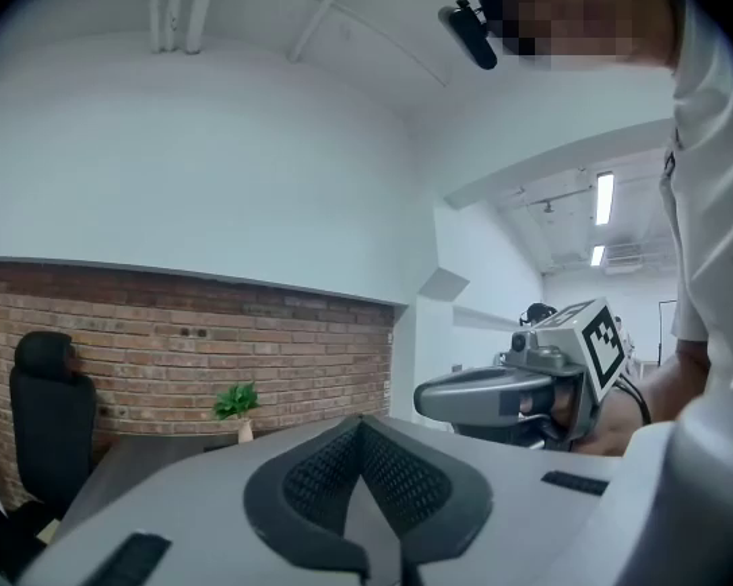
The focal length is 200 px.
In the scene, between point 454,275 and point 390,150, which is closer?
point 454,275

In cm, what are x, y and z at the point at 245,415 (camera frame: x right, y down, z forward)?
(-54.4, 54.9, 73.3)

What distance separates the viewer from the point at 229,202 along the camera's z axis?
0.72 meters

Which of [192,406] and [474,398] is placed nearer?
[474,398]

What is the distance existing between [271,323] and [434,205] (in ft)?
3.84

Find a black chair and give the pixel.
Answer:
[51, 414]

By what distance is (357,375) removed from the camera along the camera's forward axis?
3.715 feet

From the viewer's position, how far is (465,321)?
1875 millimetres

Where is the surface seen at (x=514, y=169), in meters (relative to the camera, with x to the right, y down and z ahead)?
(0.852, -0.731, 0.959)

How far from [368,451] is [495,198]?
335.0 centimetres

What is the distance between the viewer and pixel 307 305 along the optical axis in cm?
101.7

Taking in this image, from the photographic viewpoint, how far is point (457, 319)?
5.837 feet

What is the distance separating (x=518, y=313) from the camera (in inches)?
109.50

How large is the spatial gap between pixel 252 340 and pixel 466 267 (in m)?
1.37

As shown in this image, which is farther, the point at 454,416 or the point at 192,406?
the point at 192,406

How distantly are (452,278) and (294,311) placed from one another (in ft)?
3.17

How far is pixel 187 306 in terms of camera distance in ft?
2.23

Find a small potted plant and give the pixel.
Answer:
(237, 403)

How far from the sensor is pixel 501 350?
2417 mm
